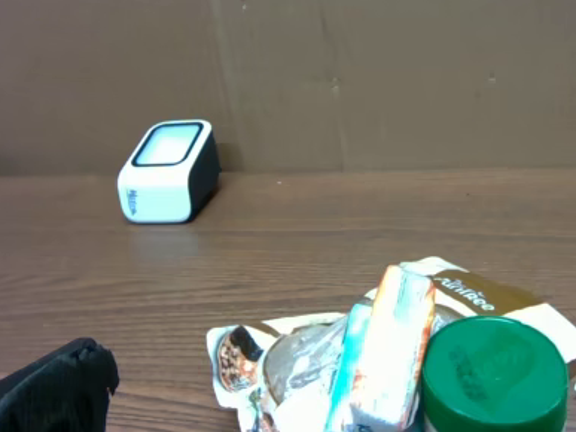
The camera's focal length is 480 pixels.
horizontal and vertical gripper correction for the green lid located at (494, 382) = Right 0.058 m / down 0.093 m
